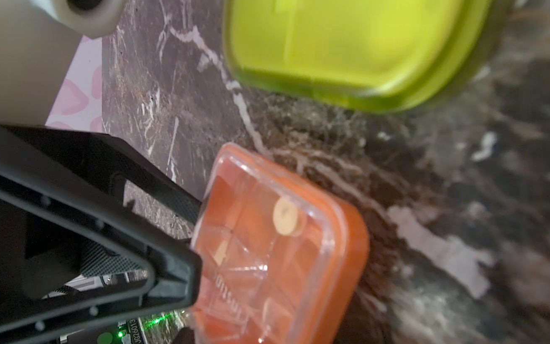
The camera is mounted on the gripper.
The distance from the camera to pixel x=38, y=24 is 9.4 cm.
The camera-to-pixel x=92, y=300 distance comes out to 7.9 cm.
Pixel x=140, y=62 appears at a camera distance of 22.6 cm.
